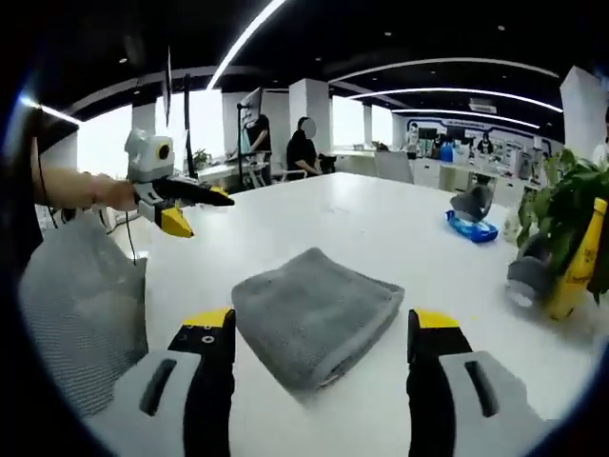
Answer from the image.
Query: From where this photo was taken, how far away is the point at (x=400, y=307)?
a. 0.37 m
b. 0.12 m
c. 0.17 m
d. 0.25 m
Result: d.
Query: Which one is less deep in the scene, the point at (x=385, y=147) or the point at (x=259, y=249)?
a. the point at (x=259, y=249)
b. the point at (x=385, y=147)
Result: a.
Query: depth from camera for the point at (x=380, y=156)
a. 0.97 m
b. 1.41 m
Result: b.
